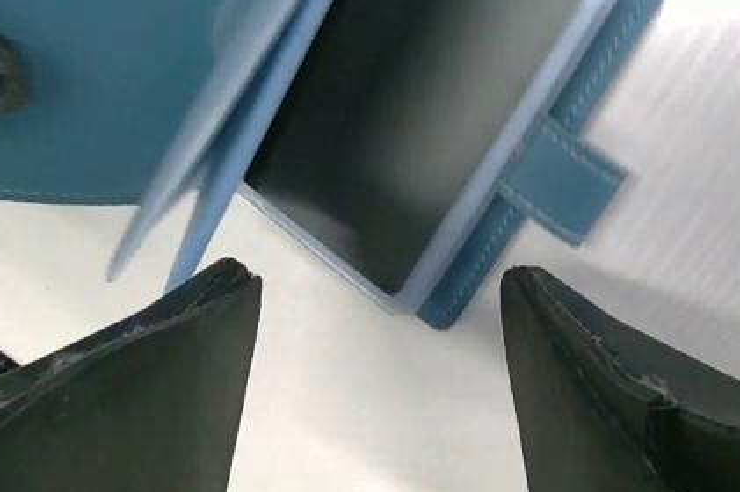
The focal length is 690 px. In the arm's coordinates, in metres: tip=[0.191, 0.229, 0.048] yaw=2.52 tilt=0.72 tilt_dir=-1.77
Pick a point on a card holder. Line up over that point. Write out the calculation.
Card holder: at (326, 28)
Where the gripper would land: (420, 234)
Gap right in the image ~ -0.026 m
Gap up in the image ~ 0.052 m
Image right, in the arm's axes = (cos(yaw), sin(yaw)) = (cos(2.52), sin(2.52)) = (-0.813, 0.582)
Image up, in the arm's axes = (-sin(yaw), cos(yaw)) = (-0.582, -0.813)
Move = gap right * image right + gap up * image up = -0.026 * (-0.813, 0.582) + 0.052 * (-0.582, -0.813) = (-0.009, -0.057) m
Target = tip + move = (0.191, 0.229) + (-0.009, -0.057) = (0.182, 0.172) m
Length of the move = sqrt((-0.009)**2 + (-0.057)**2) = 0.058 m
Lined up before the move (within 0.02 m)? 0.058 >= 0.02, so no
